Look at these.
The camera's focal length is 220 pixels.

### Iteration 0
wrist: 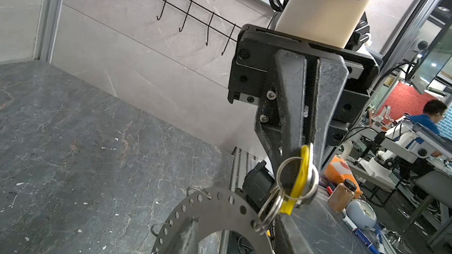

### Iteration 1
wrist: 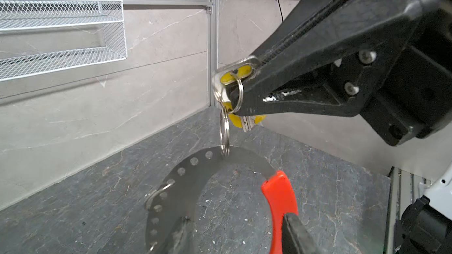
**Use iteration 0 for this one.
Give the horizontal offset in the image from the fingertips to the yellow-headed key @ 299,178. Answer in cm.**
Right 2.9 cm.

